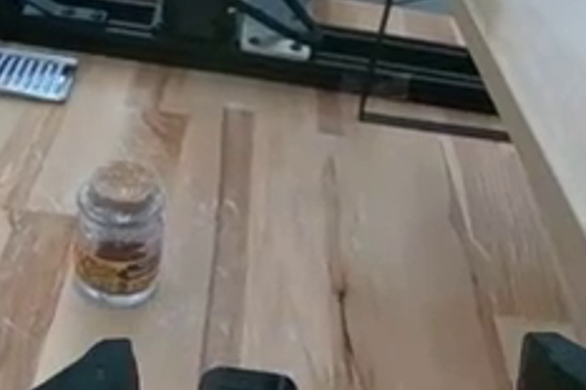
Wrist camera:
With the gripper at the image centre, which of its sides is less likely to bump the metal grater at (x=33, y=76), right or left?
Right.

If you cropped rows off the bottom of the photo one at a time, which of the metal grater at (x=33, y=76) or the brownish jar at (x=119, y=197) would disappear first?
The brownish jar.

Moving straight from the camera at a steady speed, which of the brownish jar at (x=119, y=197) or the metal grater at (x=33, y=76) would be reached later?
The metal grater.

